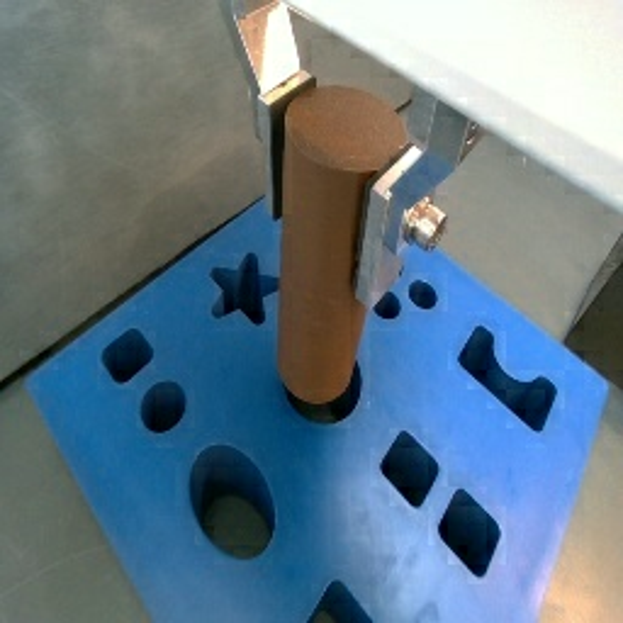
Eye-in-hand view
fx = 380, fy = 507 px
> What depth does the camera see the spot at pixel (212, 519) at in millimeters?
It's roughly 214 millimeters from the lens.
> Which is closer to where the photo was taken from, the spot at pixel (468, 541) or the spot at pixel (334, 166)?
That's the spot at pixel (334, 166).
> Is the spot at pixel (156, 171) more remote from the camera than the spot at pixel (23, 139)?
Yes.
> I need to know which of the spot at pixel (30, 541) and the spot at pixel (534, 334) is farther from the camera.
The spot at pixel (534, 334) is deeper.
